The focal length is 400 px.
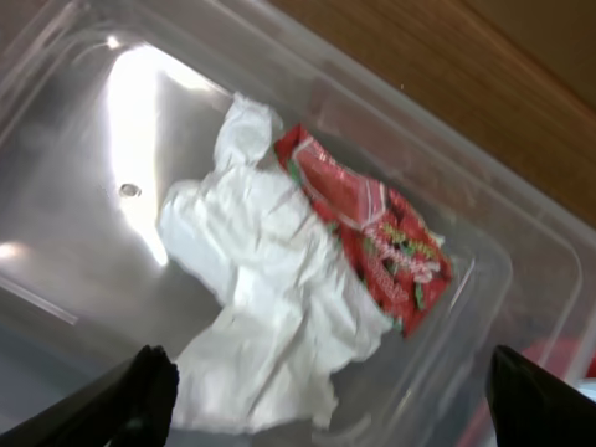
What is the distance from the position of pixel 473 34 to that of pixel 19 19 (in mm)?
266

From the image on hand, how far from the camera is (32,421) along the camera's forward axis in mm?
64

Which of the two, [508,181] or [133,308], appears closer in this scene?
[508,181]

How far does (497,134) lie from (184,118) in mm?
202

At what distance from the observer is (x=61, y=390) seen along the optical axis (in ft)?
0.782

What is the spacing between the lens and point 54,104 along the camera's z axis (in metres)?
0.238

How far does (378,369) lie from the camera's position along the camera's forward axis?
0.808ft

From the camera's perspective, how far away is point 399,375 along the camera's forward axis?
247 mm

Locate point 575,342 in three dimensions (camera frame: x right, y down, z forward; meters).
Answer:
(0.114, 0.049, 0.155)

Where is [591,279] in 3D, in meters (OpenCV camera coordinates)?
(0.123, 0.024, 0.157)

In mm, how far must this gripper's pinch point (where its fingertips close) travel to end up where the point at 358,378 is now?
165

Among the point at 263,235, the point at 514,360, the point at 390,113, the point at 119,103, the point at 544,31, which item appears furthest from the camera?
the point at 544,31

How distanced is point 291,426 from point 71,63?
0.245m

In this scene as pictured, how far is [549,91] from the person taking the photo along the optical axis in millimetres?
264

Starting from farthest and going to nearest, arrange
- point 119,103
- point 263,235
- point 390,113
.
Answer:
point 119,103 > point 263,235 > point 390,113

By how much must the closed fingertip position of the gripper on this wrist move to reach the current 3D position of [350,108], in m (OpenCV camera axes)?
(0.018, -0.088, 0.094)

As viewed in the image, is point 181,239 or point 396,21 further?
point 396,21

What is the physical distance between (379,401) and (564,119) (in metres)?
0.228

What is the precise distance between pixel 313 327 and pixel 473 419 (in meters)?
0.119

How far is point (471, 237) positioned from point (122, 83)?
0.754 feet

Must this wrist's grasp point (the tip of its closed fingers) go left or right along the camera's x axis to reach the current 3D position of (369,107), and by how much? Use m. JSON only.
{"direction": "right", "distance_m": 0.023}

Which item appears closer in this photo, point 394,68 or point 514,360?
point 514,360

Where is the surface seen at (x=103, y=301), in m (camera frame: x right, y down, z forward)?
(-0.111, 0.045, 0.240)

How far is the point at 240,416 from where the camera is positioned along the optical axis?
0.712ft

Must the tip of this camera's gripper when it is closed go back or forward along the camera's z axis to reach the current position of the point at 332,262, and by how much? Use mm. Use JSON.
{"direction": "forward", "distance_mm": 124}

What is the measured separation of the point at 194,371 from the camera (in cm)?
20.4

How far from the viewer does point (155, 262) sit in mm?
242
